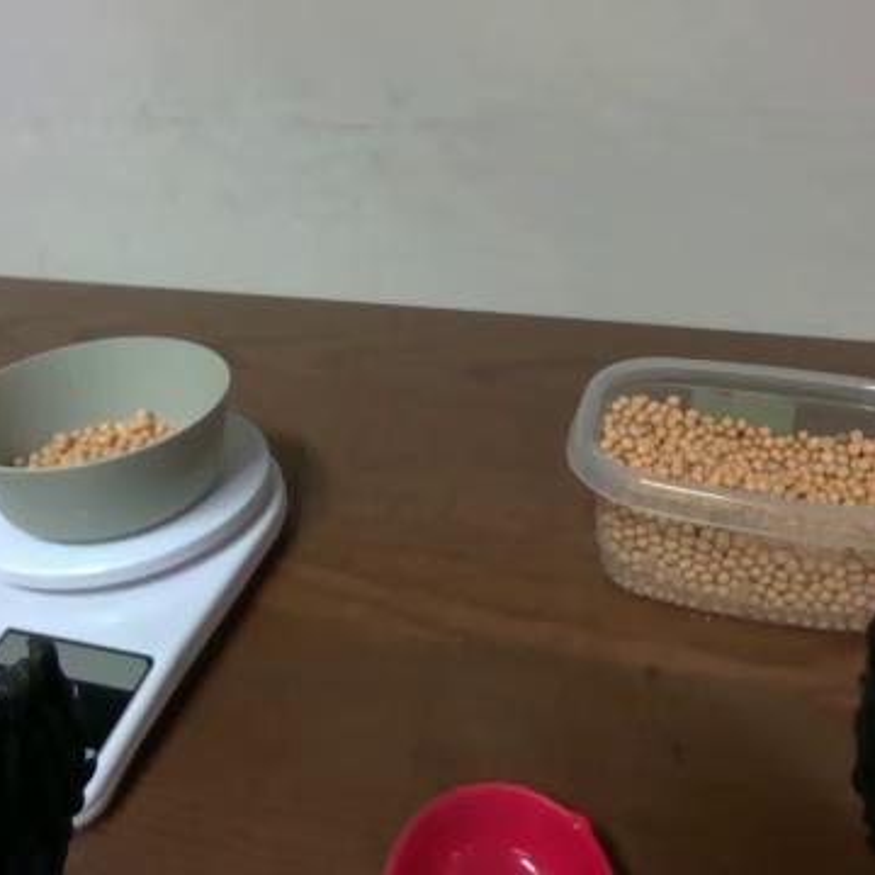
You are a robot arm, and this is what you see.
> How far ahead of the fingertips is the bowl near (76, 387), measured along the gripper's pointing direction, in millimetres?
292
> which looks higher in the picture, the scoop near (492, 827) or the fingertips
The fingertips.
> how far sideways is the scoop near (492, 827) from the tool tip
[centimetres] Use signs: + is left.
-1.2
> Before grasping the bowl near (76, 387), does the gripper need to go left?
Yes.
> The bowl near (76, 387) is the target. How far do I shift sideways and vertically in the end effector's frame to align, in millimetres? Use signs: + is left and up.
[188, -70]
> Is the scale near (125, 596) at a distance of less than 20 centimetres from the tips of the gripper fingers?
No.
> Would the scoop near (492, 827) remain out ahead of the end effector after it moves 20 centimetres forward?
No.
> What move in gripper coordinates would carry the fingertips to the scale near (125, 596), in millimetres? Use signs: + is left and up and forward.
[135, -125, 195]
